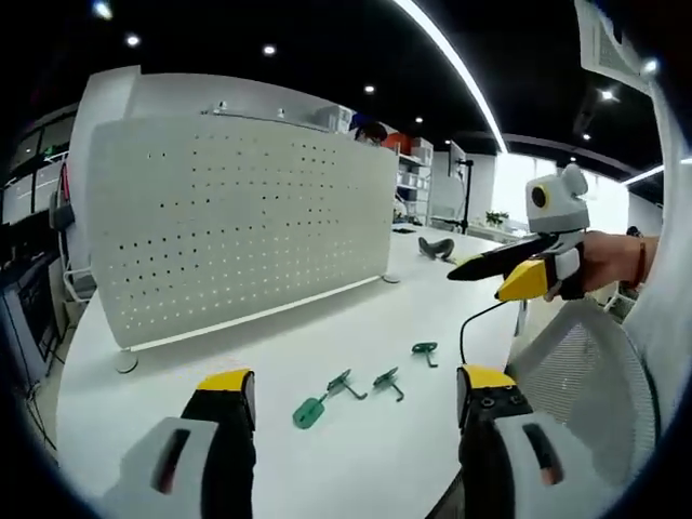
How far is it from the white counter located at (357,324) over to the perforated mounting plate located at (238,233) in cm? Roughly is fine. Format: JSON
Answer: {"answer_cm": 28}
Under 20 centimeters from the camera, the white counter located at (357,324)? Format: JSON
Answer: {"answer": false}
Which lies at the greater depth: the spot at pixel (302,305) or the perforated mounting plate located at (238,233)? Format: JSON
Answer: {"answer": "spot at pixel (302,305)"}
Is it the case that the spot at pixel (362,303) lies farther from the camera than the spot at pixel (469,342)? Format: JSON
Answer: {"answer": true}
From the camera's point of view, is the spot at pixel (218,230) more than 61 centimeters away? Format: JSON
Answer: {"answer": false}
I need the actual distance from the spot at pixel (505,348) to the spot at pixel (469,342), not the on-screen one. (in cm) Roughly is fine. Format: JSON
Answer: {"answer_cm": 8}
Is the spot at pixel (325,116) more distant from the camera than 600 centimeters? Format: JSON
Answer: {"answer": false}
